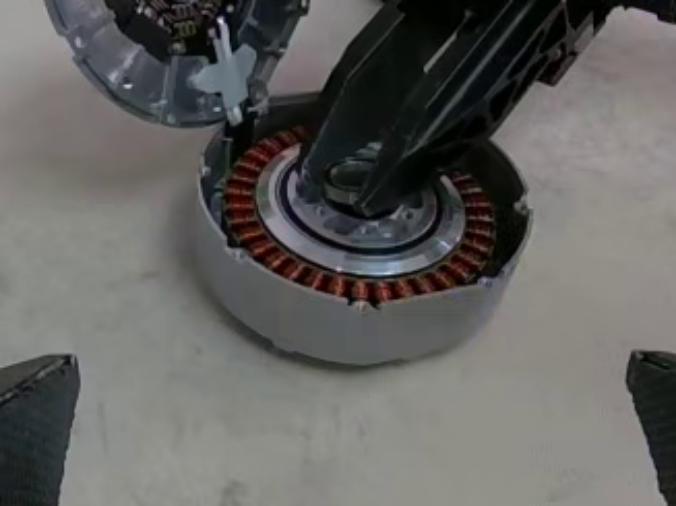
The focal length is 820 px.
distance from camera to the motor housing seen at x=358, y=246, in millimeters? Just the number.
210
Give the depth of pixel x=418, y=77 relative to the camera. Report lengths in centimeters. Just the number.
21.4
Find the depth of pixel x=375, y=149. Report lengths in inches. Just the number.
8.4
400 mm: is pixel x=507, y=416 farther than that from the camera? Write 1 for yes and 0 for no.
0
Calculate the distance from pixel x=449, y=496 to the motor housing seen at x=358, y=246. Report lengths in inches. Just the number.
2.6
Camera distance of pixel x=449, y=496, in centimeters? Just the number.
20.1
